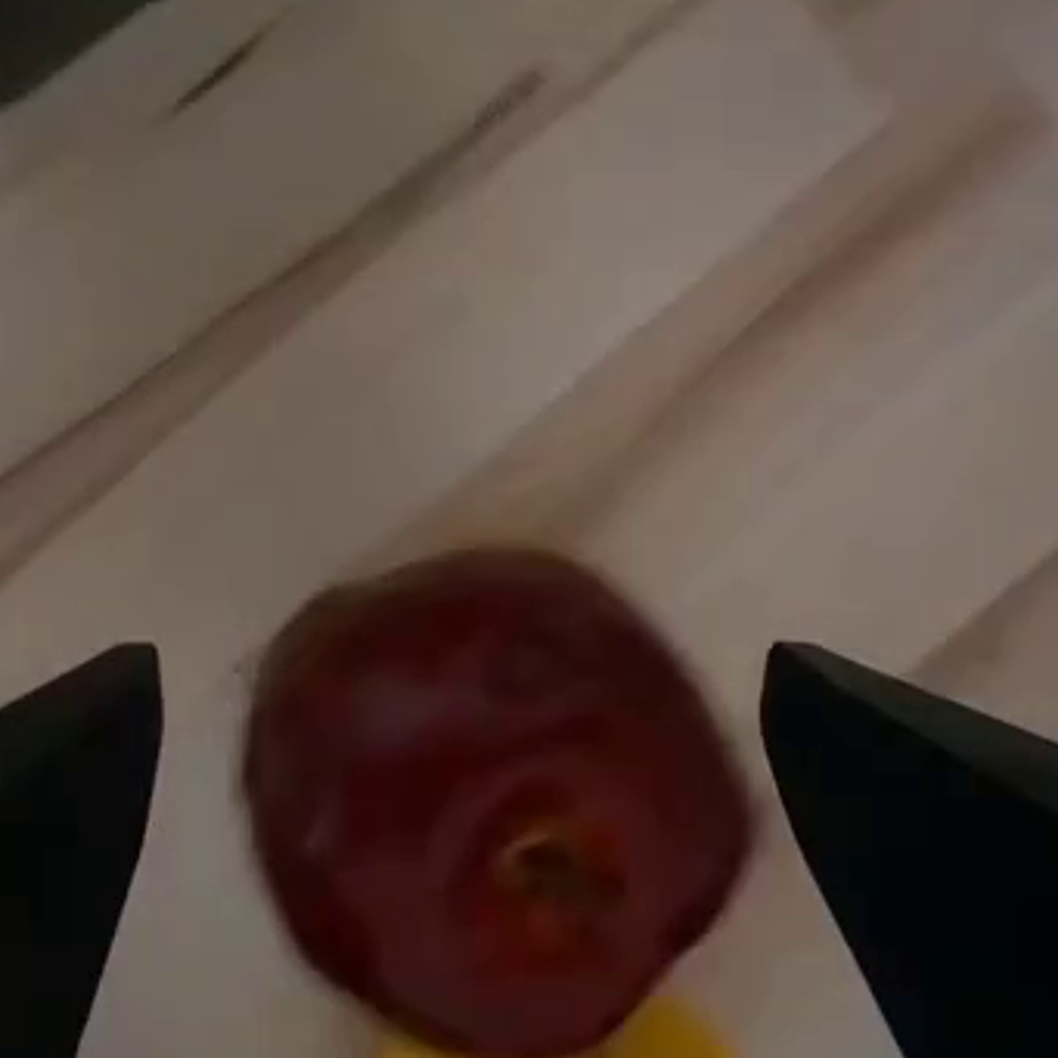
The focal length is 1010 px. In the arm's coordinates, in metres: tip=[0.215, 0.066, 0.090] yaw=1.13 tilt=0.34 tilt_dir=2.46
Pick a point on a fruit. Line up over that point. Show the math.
Fruit: at (494, 802)
Spot straight below the gripper: (449, 667)
Gap right in the picture ≈ 0.005 m
Gap up in the picture ≈ -0.017 m
Picture right, in the arm's axes = (cos(yaw), sin(yaw)) = (cos(1.13), sin(1.13)) = (0.427, 0.904)
Picture up, in the arm's axes = (-sin(yaw), cos(yaw)) = (-0.904, 0.427)
Move = gap right * picture right + gap up * picture up = 0.005 * (0.427, 0.904) + (-0.017) * (-0.904, 0.427) = (0.018, -0.003) m
New position = tip + move = (0.215, 0.066) + (0.018, -0.003) = (0.233, 0.063) m
Length of the move = sqrt(0.018^2 + (-0.003)^2) = 0.018 m
Lined up already (within 0.02 m)? 0.018 < 0.02, so yes
